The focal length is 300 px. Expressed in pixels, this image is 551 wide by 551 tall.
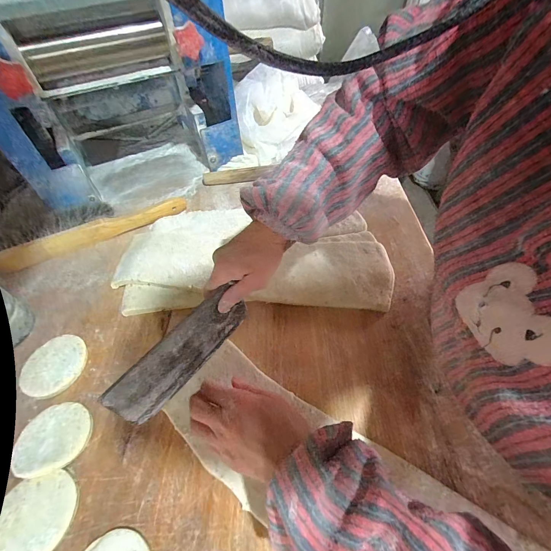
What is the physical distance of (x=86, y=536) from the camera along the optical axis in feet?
0.946

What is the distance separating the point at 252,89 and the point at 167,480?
0.739 metres

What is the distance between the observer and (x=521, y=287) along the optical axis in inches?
7.80

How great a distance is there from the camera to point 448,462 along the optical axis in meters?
0.318

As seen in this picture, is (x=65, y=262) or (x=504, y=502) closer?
(x=504, y=502)

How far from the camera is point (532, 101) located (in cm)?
18.0

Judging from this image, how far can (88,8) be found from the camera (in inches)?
16.33

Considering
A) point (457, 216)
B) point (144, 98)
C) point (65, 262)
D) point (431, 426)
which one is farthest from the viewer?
point (144, 98)

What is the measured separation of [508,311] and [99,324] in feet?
1.554

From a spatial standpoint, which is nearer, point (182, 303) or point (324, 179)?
point (324, 179)

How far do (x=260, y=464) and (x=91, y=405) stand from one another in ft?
0.761

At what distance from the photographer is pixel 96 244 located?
534 mm

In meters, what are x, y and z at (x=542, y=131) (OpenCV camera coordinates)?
(0.162, -0.088, 0.182)

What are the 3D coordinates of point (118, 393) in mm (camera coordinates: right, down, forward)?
(-143, 108, 275)

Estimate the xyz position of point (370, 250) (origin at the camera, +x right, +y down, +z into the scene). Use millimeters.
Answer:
(150, -40, 474)

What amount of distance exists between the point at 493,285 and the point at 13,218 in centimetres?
71.6

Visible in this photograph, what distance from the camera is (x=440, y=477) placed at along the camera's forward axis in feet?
1.022

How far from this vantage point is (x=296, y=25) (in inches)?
43.84

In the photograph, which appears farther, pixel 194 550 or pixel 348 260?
pixel 348 260

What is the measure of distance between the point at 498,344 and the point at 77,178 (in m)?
0.652

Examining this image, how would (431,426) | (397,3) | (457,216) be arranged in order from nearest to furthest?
(457,216) < (431,426) < (397,3)

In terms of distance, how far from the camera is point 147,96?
2.251 feet

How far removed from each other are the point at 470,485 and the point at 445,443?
40 mm
